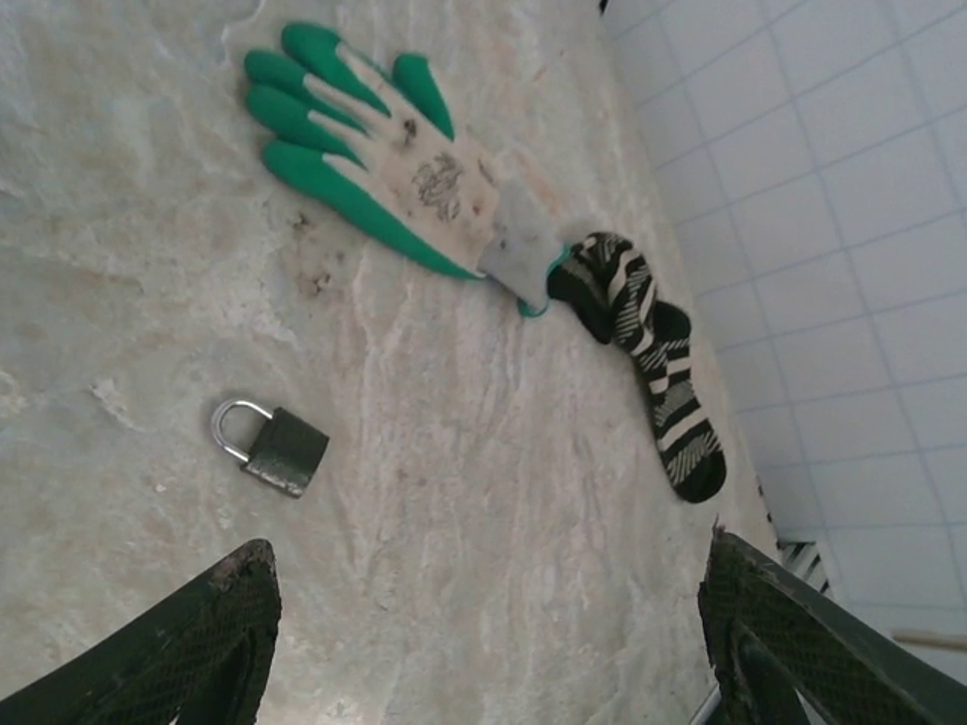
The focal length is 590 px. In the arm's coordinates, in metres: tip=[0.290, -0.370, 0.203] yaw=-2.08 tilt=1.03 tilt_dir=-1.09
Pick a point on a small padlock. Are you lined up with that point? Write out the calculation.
Small padlock: pixel (287, 452)
Where the gripper would land if lowered straight down: (161, 566)
Error right in the picture ≈ 0.040 m
Error up in the picture ≈ 0.049 m
Picture right, in the arm's axes = (cos(yaw), sin(yaw)) = (cos(-2.08), sin(-2.08)) = (-0.487, -0.873)
Picture up, in the arm's axes = (-sin(yaw), cos(yaw)) = (0.873, -0.487)
Move = error right × picture right + error up × picture up = 0.040 × (-0.487, -0.873) + 0.049 × (0.873, -0.487) = (0.023, -0.059) m
New position = tip + move = (0.290, -0.370) + (0.023, -0.059) = (0.313, -0.429) m
Length of the move = √(0.023² + (-0.059)²) = 0.063 m
Lined up (within 0.02 m)? 0.063 ≥ 0.02, so no
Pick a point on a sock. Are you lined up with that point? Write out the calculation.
Sock: pixel (606, 283)
Where the gripper would land if lowered straight down: (161, 566)
Error right in the picture ≈ 0.271 m
Error up in the picture ≈ 0.202 m
Picture right, in the arm's axes = (cos(yaw), sin(yaw)) = (cos(-2.08), sin(-2.08)) = (-0.487, -0.873)
Picture up, in the arm's axes = (-sin(yaw), cos(yaw)) = (0.873, -0.487)
Move = error right × picture right + error up × picture up = 0.271 × (-0.487, -0.873) + 0.202 × (0.873, -0.487) = (0.044, -0.335) m
New position = tip + move = (0.290, -0.370) + (0.044, -0.335) = (0.334, -0.705) m
Length of the move = √(0.044² + (-0.335)²) = 0.338 m
Lined up (within 0.02 m)? 0.338 ≥ 0.02, so no
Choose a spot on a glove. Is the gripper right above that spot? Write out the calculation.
Glove: pixel (370, 144)
Where the gripper would land if lowered straight down: (161, 566)
Error right in the picture ≈ 0.063 m
Error up in the picture ≈ 0.215 m
Picture right, in the arm's axes = (cos(yaw), sin(yaw)) = (cos(-2.08), sin(-2.08)) = (-0.487, -0.873)
Picture up, in the arm's axes = (-sin(yaw), cos(yaw)) = (0.873, -0.487)
Move = error right × picture right + error up × picture up = 0.063 × (-0.487, -0.873) + 0.215 × (0.873, -0.487) = (0.157, -0.160) m
New position = tip + move = (0.290, -0.370) + (0.157, -0.160) = (0.447, -0.530) m
Length of the move = √(0.157² + (-0.160)²) = 0.224 m
Lined up (within 0.02 m)? 0.224 ≥ 0.02, so no
